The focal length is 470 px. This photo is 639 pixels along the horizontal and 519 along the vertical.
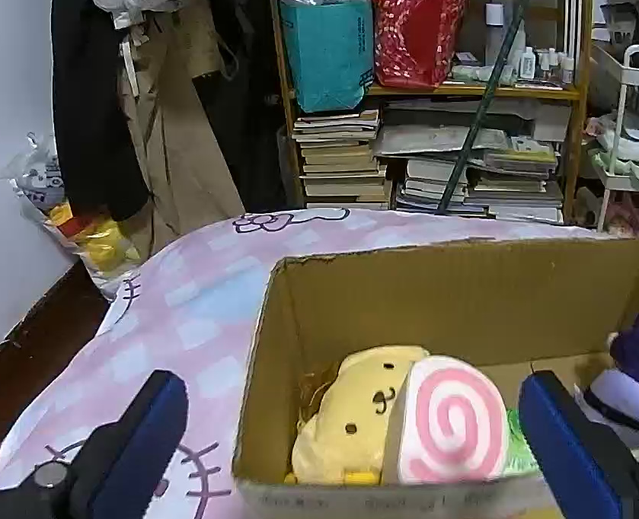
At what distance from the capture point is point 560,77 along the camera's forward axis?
2.985ft

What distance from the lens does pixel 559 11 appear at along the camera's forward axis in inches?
37.36

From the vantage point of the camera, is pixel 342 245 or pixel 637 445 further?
pixel 342 245

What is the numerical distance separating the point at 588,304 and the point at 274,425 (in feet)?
0.700

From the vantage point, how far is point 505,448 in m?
0.188

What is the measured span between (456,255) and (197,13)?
0.917m

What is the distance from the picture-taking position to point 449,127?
3.370 ft

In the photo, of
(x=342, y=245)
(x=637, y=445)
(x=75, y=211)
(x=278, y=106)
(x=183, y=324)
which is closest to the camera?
(x=637, y=445)

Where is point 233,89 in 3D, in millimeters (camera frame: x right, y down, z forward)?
(-211, -405, 1066)

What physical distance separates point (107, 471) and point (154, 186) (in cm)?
104.1

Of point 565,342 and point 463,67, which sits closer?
point 565,342

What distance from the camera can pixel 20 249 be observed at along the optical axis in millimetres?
980

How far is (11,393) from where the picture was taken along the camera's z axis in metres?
0.944

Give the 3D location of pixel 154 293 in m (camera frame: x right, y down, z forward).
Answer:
(-0.176, 0.036, 0.479)

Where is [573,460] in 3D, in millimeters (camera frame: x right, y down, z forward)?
(49, 40, 76)

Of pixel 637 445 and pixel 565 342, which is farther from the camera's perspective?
pixel 565 342

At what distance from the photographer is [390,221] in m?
0.516

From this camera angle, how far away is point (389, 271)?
27.0 centimetres

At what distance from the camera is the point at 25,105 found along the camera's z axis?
35.75 inches

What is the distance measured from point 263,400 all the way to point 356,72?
2.834 ft

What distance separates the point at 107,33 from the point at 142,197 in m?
0.373

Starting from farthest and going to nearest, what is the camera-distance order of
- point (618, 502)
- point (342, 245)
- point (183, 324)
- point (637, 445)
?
point (342, 245), point (183, 324), point (637, 445), point (618, 502)

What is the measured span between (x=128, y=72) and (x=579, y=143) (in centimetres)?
99.5
